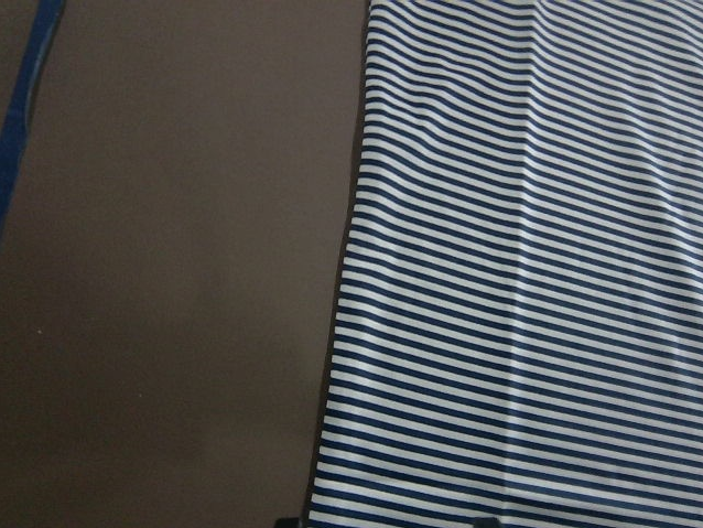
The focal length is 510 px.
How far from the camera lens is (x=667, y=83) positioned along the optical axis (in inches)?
11.29

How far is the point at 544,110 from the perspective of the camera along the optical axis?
0.868 feet

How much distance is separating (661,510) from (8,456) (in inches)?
11.02

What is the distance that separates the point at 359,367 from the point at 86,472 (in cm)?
11.2

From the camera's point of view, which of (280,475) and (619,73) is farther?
(619,73)

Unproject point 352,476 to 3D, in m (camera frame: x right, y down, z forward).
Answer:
(0.000, 0.088, 0.211)

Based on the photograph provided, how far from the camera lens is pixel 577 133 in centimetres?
26.7

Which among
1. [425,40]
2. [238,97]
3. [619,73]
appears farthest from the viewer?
[619,73]

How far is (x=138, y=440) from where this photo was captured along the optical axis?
198 millimetres

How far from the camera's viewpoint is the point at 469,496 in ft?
0.722

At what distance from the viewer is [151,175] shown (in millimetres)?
216

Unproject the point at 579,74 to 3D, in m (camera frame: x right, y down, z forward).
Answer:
(0.122, -0.101, 0.274)

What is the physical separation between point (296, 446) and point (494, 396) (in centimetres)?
9.0

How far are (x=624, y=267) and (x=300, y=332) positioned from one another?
167 millimetres

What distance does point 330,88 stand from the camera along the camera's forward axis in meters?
0.241

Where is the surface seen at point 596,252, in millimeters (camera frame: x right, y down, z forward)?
(123, -6, 257)

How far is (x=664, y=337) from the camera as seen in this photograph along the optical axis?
0.841 feet

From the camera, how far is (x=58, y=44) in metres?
0.217

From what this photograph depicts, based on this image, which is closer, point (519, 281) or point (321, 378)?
point (321, 378)

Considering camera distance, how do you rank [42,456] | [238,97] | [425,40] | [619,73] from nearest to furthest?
[42,456] < [238,97] < [425,40] < [619,73]

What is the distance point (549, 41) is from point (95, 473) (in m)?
0.294

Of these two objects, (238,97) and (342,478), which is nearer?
(342,478)

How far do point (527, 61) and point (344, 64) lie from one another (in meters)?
0.097
